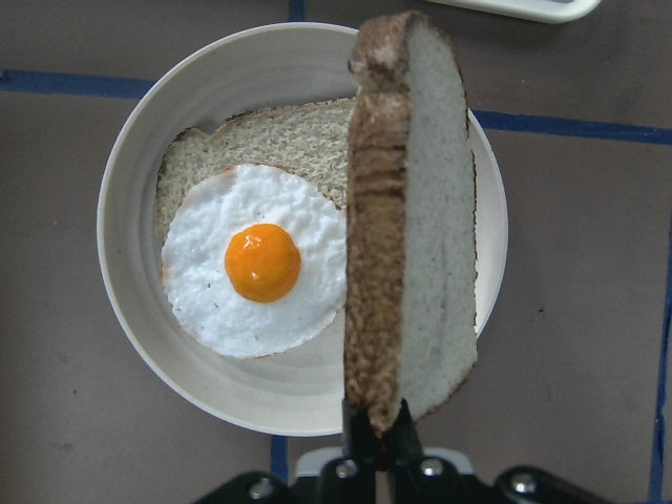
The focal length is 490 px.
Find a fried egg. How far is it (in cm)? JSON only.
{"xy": [253, 252], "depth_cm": 22.2}
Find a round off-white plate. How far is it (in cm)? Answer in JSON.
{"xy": [286, 63], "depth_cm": 23.6}
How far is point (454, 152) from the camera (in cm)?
15.1
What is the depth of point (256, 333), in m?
0.23
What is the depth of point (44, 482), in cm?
24.3
